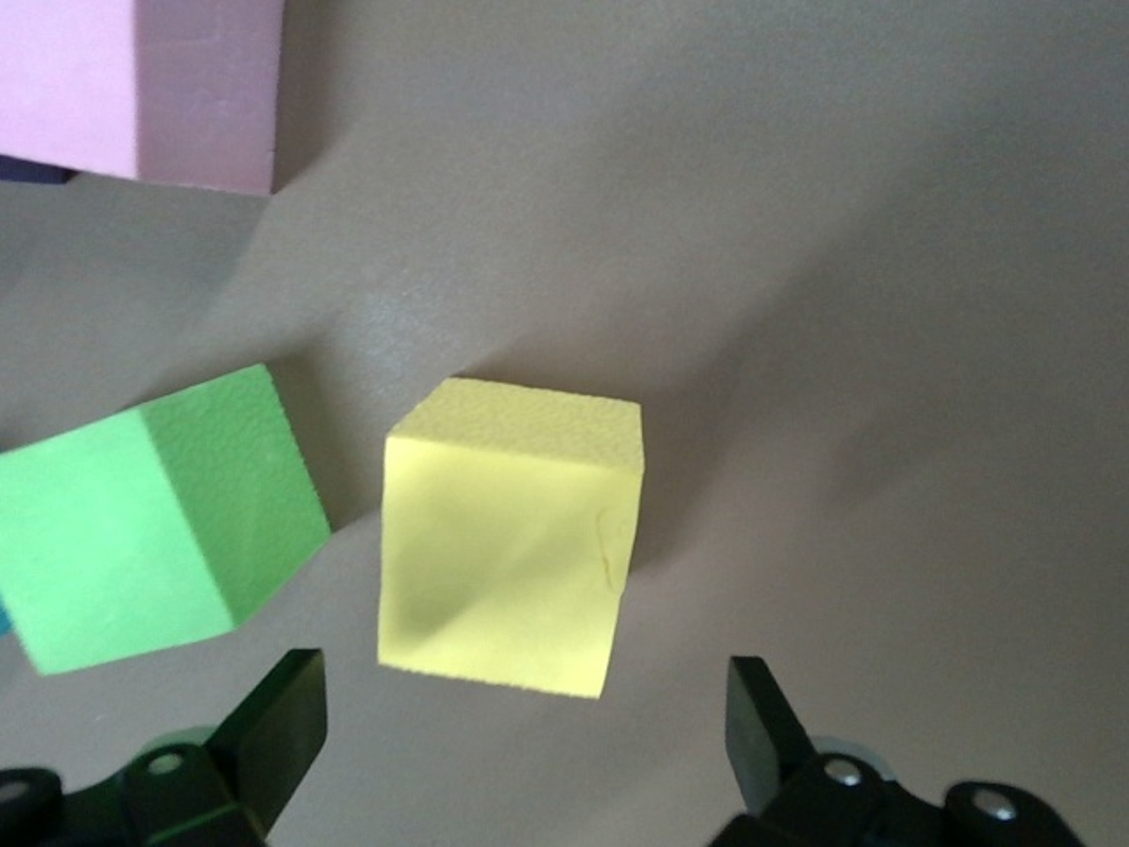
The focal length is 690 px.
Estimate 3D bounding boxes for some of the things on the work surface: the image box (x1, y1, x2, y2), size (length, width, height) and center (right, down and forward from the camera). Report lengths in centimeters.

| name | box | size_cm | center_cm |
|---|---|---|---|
| yellow foam block | [378, 378, 644, 697] | [6.6, 5.8, 5.9] | [-1.3, 2.6, 19.2] |

